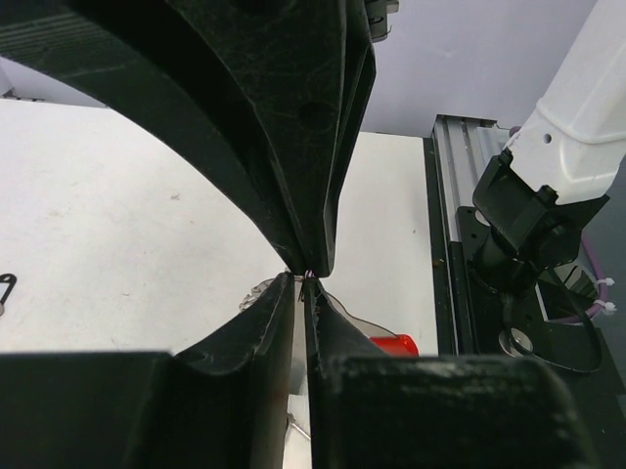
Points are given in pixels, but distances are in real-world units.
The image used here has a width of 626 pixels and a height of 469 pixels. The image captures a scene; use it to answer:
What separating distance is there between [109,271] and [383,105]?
0.456 m

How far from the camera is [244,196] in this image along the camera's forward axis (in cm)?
10.7

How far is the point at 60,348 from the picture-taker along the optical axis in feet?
1.156

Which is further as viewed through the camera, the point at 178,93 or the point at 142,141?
the point at 142,141

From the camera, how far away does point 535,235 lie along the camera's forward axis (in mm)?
300

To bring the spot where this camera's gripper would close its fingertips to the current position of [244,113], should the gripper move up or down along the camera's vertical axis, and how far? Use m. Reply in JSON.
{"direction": "up", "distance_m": 0.046}

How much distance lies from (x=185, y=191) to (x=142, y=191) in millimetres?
56

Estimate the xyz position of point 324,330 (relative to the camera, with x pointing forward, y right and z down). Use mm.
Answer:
(91, 3, 22)

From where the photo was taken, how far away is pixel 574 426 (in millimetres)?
30

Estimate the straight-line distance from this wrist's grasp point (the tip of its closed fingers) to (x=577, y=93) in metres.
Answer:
0.228

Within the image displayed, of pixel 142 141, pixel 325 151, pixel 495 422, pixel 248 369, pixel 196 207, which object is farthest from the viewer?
pixel 142 141

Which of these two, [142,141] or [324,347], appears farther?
[142,141]

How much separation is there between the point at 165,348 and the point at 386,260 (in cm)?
24.3

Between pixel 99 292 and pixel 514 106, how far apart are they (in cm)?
61.2

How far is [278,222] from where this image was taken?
0.117 metres

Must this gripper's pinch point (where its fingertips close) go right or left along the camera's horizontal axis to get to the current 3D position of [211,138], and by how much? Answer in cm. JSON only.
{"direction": "left", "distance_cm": 1.7}

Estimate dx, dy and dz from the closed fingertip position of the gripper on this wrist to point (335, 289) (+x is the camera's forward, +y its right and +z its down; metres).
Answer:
(0.250, 0.030, 0.036)

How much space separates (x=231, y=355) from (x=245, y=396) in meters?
0.013

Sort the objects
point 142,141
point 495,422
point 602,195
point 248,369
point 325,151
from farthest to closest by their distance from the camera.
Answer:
1. point 142,141
2. point 602,195
3. point 325,151
4. point 248,369
5. point 495,422

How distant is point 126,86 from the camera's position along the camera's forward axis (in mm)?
69

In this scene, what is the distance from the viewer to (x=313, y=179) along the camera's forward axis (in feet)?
0.323

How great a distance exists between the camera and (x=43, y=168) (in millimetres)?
518

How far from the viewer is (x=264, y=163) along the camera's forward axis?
0.102 meters

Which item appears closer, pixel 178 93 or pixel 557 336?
pixel 178 93

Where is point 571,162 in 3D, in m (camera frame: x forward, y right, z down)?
(0.261, 0.179, -0.052)

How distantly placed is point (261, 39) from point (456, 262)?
404mm

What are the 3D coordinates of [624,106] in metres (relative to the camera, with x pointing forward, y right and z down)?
(0.231, 0.190, -0.081)
